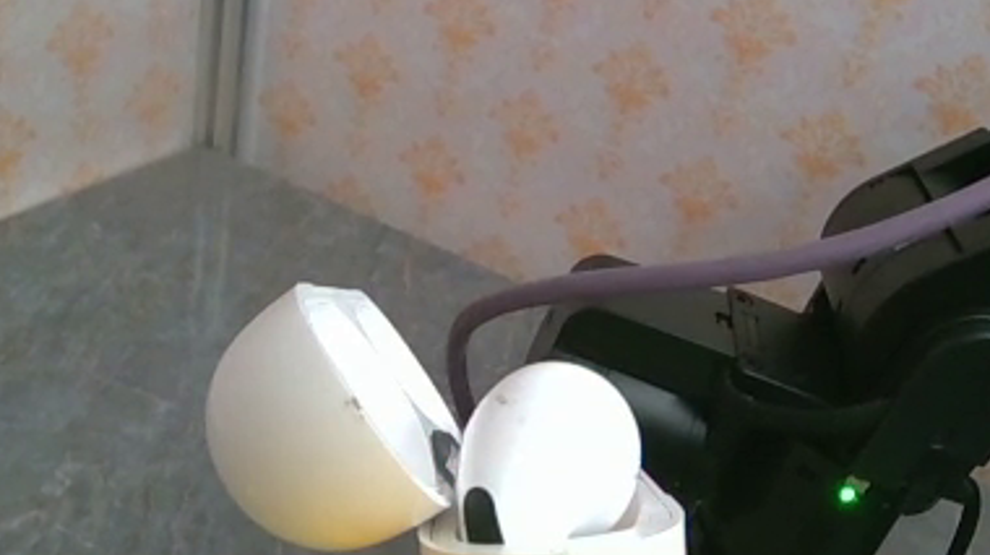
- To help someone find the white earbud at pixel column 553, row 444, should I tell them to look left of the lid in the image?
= no
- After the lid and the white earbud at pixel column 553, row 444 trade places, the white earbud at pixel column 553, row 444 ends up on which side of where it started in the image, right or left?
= left
